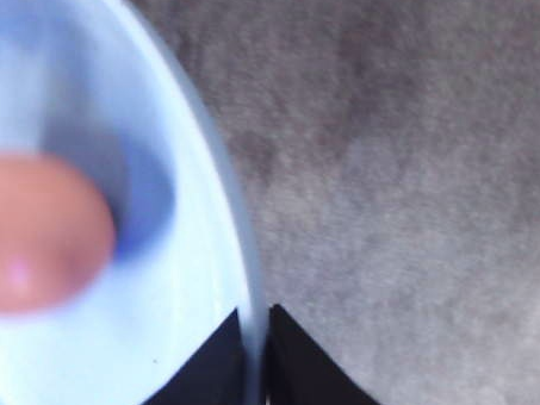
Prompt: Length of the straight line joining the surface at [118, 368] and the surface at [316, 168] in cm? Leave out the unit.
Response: 10.5

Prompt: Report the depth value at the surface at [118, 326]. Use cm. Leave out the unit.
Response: 16.4

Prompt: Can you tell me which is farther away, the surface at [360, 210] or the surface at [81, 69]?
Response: surface at [360, 210]

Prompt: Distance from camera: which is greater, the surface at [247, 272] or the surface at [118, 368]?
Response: surface at [118, 368]

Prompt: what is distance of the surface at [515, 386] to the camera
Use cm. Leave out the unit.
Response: 17.7

